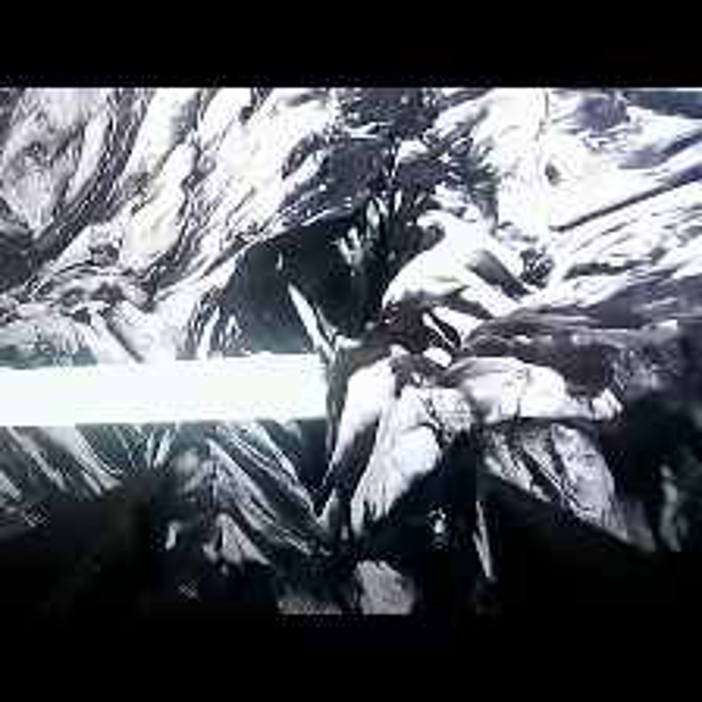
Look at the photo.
the surface at (x=455, y=293) or the surface at (x=139, y=443) nearer to camera -> The surface at (x=455, y=293).
Are the camera and the surface at (x=177, y=170) separated by more than 20 cm? Yes or no? -> Yes.
Say which is more distant from the camera: the surface at (x=477, y=126) or the surface at (x=224, y=584). -> The surface at (x=224, y=584).
